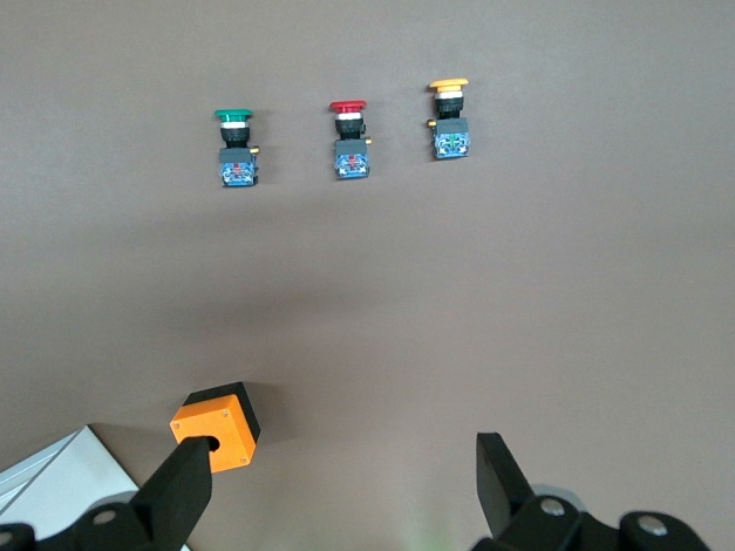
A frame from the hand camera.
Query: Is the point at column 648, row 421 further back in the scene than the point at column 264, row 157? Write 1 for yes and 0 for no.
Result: 1
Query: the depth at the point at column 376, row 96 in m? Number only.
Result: 0.479
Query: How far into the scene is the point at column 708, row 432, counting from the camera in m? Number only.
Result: 0.596
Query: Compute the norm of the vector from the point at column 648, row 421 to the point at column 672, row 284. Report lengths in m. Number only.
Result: 0.190
